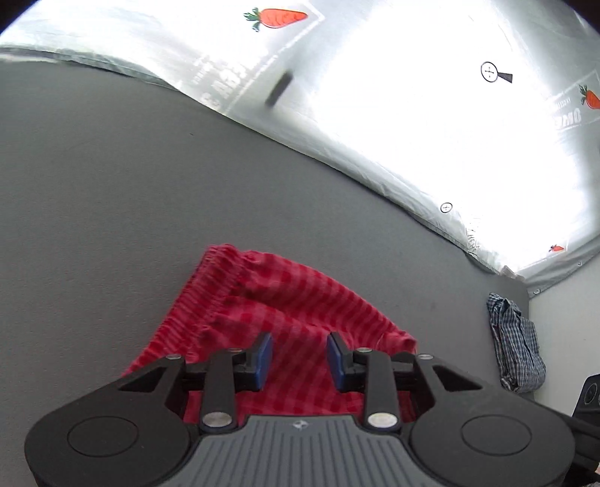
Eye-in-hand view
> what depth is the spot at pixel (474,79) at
23.6 cm
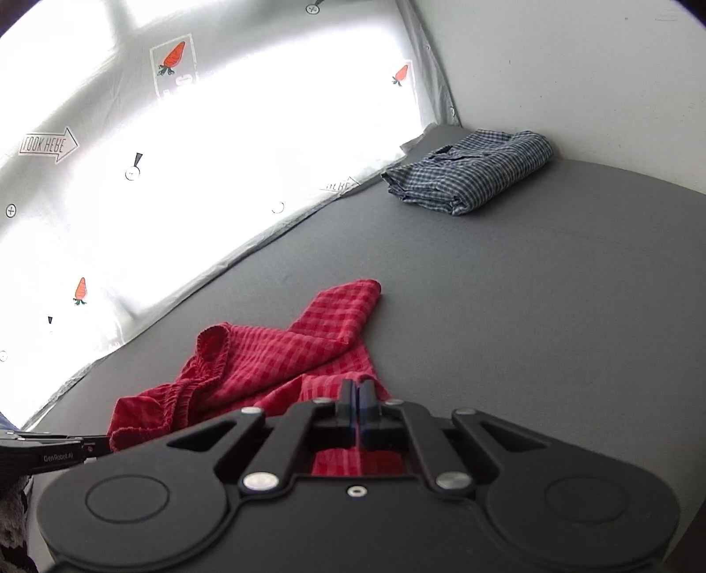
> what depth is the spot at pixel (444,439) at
7.4 cm
